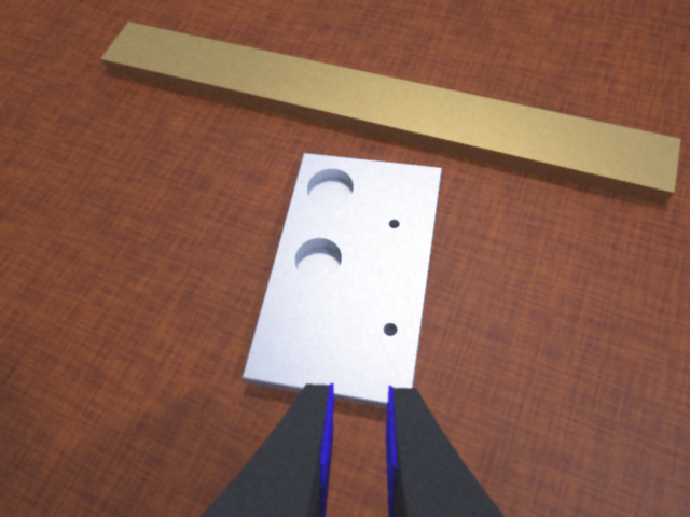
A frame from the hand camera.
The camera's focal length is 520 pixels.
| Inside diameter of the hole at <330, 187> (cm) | 1.9 |
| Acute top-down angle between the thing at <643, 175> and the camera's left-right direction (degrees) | 20 |
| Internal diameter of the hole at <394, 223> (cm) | 0.4 |
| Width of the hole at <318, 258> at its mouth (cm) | 1.8 |
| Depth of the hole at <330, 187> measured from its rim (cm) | 0.6 |
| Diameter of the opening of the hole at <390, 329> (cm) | 0.5 |
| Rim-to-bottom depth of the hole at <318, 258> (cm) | 0.8 |
